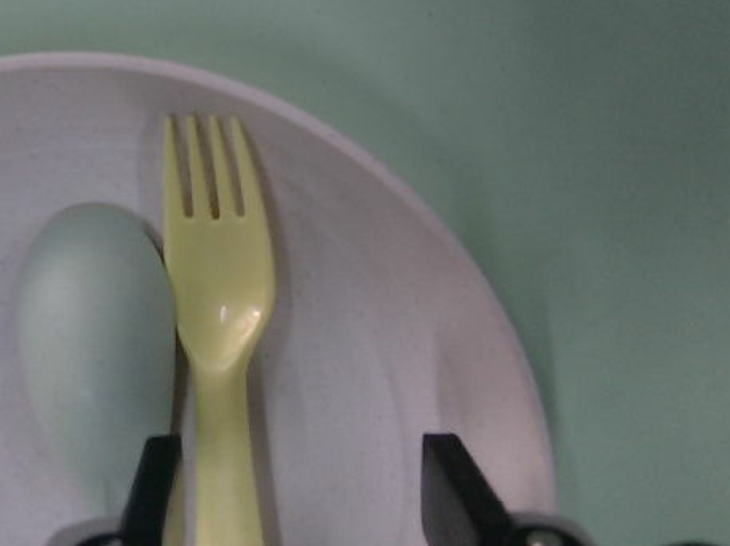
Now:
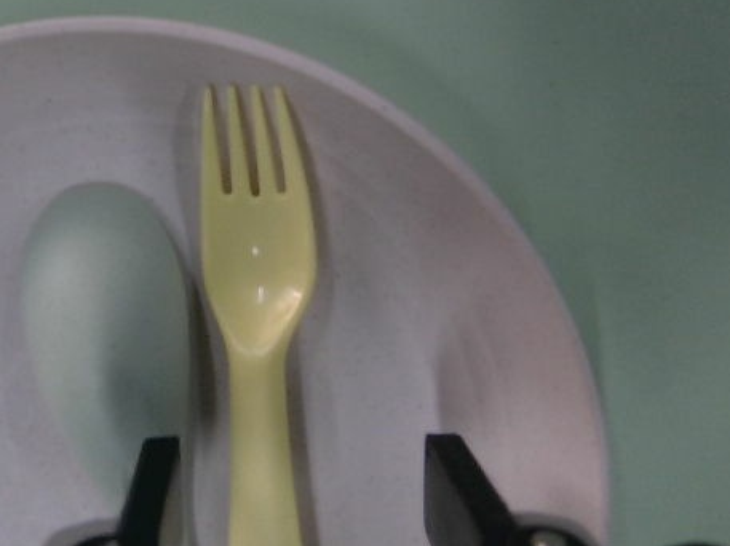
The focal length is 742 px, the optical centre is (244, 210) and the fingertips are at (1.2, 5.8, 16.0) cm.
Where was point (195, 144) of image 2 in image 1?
[158, 170]
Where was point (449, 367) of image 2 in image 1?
[405, 380]
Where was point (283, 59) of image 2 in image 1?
[237, 92]
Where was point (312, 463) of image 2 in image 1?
[275, 474]
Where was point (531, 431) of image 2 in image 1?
[482, 439]
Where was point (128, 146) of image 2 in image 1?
[96, 170]
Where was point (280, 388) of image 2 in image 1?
[241, 402]
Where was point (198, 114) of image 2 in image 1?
[160, 142]
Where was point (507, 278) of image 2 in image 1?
[455, 294]
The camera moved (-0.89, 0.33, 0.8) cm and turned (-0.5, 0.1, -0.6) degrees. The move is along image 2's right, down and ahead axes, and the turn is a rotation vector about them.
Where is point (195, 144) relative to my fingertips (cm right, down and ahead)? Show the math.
Same point in image 1: (158, 170)
Lens distortion: small
Corrected for the turn = (158, 170) rotated by (0.5, -0.1, 0.6) degrees = (157, 163)
Disparity in x = 157 - 195 = -38 px
Pixels from centre = 157 - 244 = -87 px
Depth = (focal length × move right - pixels from centre × move ahead) / disparity = (742 × (-0.89) - (-87) × 0.8) / (-38) = (-660.38 - (-69.6)) / (-38) = -590.78 / (-38) = 15.5 cm
Right of the camera = (x - centre x) × depth / focal length = (195 - 244) × 15.5 / 742 = -1.0 cm
Down from the camera = (y - centre y) × depth / focal length = (144 - 210) × 15.5 / 742 = -1.4 cm
From the fingertips = (right, down, depth) - fingertips = (-1.0, -1.4, 15.5) - (1.2, 5.8, 16.0) = (-2.2, -7.2, -0.5) cm
Between the fingers? no
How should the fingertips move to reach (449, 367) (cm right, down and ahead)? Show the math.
Same point in image 1: (405, 380)
Lens distortion: small
Corrected for the turn = (405, 380) rotated by (0.5, -0.1, 0.6) degrees = (402, 375)
Disparity in x = 402 - 449 = -47 px
Pixels from centre = 402 - 244 = 158 px
Depth = (focal length × move right - pixels from centre × move ahead) / disparity = (742 × (-0.89) - 158 × 0.8) / (-47) = (-660.38 - 126.4) / (-47) = -786.78 / (-47) = 16.7 cm
Right of the camera = (x - centre x) × depth / focal length = (449 - 244) × 16.7 / 742 = 4.6 cm
Down from the camera = (y - centre y) × depth / focal length = (367 - 210) × 16.7 / 742 = 3.5 cm
From the fingertips = (right, down, depth) - fingertips = (4.6, 3.5, 16.7) - (1.2, 5.8, 16.0) = (3.4, -2.3, 0.7) cm
Between the fingers? no
